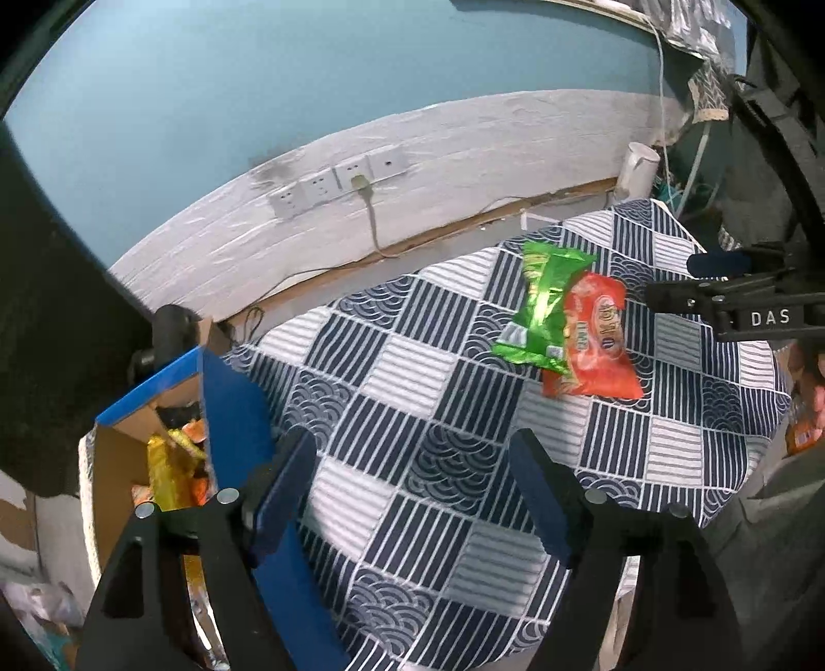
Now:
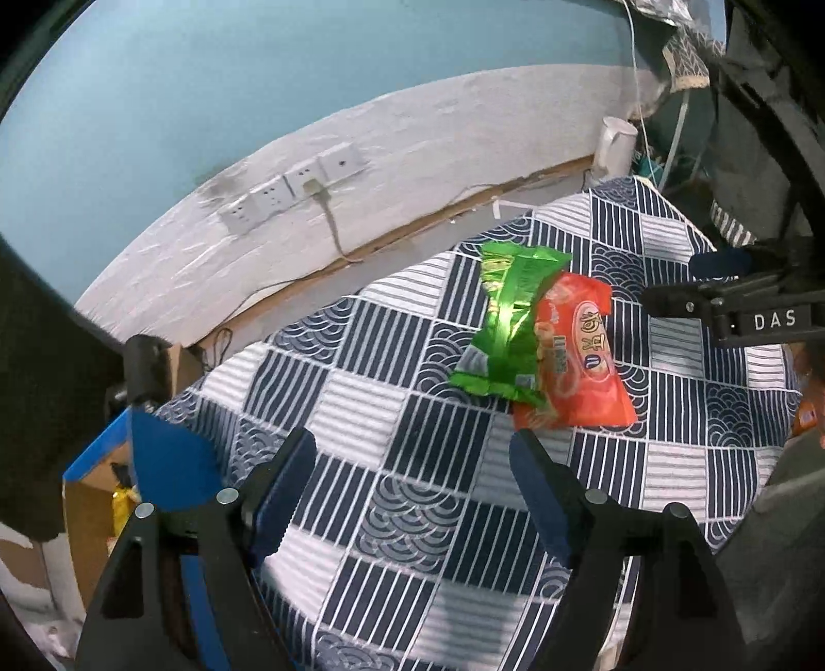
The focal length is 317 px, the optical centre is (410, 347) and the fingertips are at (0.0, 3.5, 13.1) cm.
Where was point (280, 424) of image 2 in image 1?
[341, 376]
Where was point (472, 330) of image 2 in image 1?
[510, 312]
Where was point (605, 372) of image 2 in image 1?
[618, 352]
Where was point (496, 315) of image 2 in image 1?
[535, 296]
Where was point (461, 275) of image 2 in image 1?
[503, 267]
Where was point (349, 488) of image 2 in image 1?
[402, 433]
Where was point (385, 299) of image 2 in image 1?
[440, 280]
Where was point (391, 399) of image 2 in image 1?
[442, 361]
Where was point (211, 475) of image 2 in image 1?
[262, 423]
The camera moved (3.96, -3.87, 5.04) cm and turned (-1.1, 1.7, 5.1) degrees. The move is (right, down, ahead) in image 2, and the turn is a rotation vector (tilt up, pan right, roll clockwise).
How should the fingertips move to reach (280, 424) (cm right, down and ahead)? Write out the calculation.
In image 1: (341, 376)
Lens distortion: too large to triangulate
Estimated depth ≈ 25.8 cm
Right of the camera ≈ -11.5 cm
Down from the camera ≈ 6.8 cm
From the fingertips = (right, down, depth) - fingertips = (-11.5, 6.8, 25.8) - (0.0, 3.5, 13.1) = (-11.5, 3.3, 12.7) cm
Would the fingertips close on that exact spot? no
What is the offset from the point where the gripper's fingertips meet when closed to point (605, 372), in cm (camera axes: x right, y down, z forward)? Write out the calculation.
In image 1: (618, 352)
Lens distortion: too large to triangulate
Estimated depth ≈ 22.2 cm
Right of the camera ≈ 15.9 cm
Down from the camera ≈ 2.0 cm
From the fingertips = (right, down, depth) - fingertips = (15.9, 2.0, 22.2) - (0.0, 3.5, 13.1) = (15.9, -1.5, 9.1) cm
Would the fingertips close on that exact spot? no
